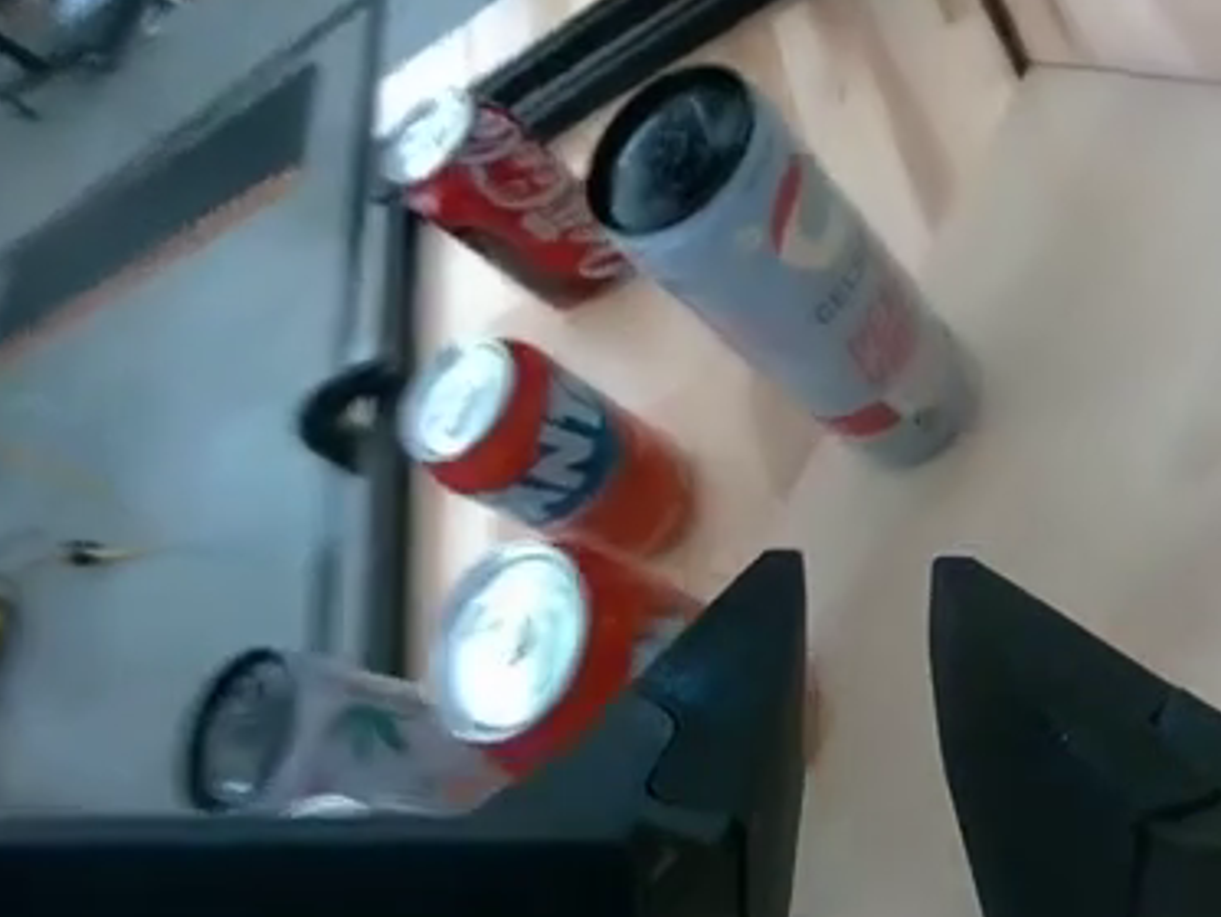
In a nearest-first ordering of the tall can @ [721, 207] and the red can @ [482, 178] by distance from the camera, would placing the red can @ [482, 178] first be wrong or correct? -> wrong
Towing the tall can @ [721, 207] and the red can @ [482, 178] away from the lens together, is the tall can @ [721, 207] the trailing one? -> yes
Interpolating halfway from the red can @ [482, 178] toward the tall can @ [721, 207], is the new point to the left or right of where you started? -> right
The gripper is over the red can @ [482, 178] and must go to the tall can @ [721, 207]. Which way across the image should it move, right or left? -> right
